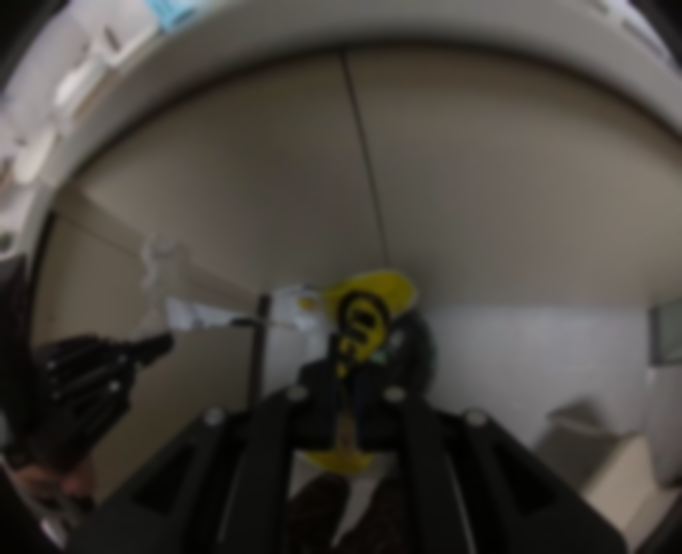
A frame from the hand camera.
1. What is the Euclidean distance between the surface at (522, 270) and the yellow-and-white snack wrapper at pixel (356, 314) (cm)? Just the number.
39.9
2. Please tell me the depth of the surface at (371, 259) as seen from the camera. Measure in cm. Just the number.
42.7
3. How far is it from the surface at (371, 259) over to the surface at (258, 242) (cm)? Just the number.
18.5
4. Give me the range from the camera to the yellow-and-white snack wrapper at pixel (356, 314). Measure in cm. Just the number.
10.1
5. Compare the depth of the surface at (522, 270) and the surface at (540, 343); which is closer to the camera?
surface at (522, 270)
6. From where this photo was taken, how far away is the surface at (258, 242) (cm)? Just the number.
40.2
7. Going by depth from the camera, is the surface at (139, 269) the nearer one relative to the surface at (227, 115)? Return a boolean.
False
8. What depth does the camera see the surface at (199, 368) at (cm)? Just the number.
56.8
